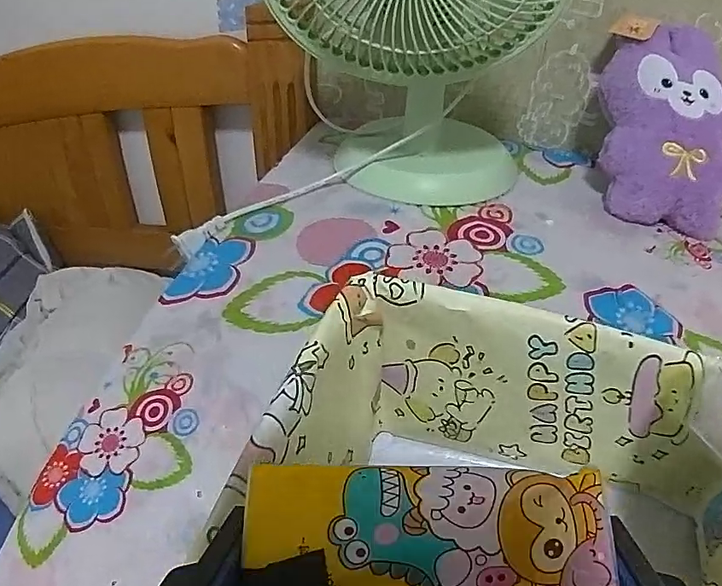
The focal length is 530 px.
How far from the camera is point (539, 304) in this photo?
34.1 centimetres

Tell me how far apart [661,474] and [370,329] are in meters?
0.15

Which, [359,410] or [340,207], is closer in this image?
[359,410]

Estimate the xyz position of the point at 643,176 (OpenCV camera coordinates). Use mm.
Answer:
(245, -112, 411)

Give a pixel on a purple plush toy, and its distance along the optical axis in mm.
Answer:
(668, 123), 394 mm

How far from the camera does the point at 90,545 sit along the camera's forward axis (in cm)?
20.8

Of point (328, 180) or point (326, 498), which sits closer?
point (326, 498)

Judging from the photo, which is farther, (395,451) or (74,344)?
(74,344)

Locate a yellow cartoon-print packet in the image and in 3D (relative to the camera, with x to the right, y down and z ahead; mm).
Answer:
[427,582], at (11, 52, 84)

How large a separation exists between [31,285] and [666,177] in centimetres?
82.0

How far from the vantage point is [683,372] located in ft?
0.56

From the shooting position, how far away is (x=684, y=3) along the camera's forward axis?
1.345 ft

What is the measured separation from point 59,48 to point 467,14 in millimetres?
576

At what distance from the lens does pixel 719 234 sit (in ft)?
1.42

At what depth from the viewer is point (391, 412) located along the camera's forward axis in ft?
0.76

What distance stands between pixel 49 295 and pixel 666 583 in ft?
2.07

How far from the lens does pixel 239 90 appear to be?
1.883 ft

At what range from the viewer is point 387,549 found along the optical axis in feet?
0.29

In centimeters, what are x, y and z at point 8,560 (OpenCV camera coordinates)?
(-18.5, 12.3, 19.7)
